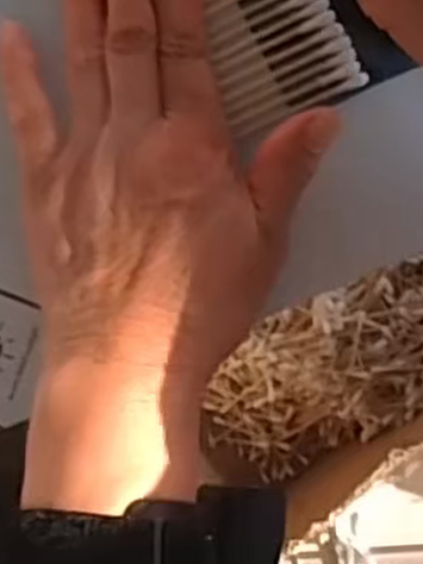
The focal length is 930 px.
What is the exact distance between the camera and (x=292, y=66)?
1.140ft

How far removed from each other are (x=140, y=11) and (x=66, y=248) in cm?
8.9

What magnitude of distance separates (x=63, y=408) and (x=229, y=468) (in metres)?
0.527

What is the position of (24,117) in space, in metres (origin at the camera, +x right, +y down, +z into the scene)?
(-0.068, -0.061, 0.344)

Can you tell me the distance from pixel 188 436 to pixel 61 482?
4.2 centimetres

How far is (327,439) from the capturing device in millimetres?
800

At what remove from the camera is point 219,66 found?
0.346 metres

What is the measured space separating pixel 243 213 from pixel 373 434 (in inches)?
18.45

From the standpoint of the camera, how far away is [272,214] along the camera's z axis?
330mm

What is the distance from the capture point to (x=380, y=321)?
0.718m

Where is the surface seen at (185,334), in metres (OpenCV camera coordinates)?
(-0.008, 0.017, 0.316)

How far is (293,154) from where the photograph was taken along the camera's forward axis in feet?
1.077

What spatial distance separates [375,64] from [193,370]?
0.434 feet

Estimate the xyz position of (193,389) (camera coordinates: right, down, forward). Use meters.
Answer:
(-0.005, 0.035, 0.316)

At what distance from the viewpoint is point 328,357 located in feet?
2.414

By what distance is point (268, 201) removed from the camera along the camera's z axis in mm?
329

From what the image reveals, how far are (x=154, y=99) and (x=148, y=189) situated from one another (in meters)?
0.038

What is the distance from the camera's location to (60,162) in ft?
1.118
